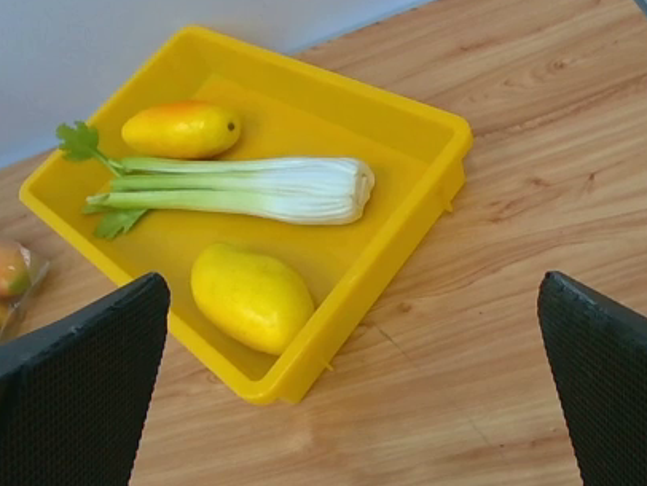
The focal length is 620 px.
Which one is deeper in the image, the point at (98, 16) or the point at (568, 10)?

the point at (98, 16)

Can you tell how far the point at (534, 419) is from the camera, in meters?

0.377 m

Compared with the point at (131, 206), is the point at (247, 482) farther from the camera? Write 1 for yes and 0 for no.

0

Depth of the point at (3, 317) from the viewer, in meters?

0.575 m

